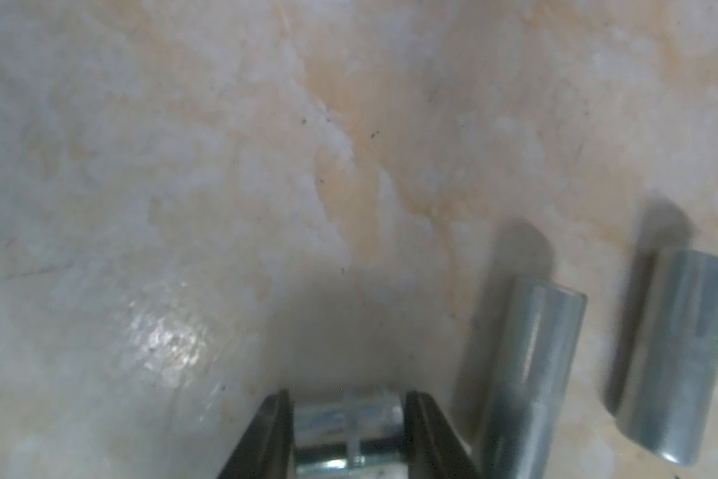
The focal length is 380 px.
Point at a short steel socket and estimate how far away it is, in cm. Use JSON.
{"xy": [346, 438], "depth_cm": 8.7}
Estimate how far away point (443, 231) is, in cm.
10.0
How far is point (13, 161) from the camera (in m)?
0.092
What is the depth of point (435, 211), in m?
0.100
